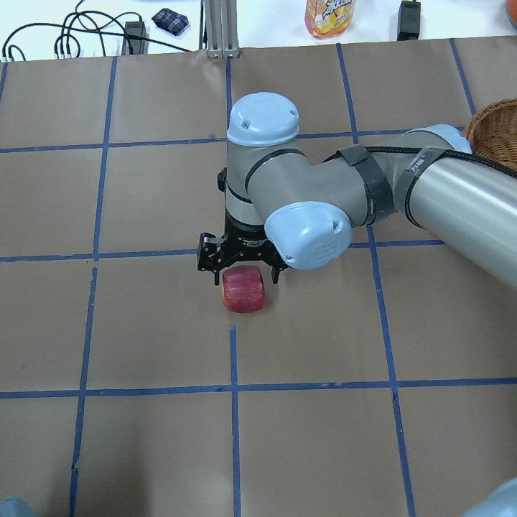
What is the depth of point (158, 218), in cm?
91.8
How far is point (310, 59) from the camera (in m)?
1.05
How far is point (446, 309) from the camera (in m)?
0.82
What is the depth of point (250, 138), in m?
0.53
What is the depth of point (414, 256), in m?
0.86
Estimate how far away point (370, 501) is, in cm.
71.0
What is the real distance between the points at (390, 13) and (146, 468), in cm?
113.8
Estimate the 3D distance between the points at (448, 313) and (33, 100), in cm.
90.1
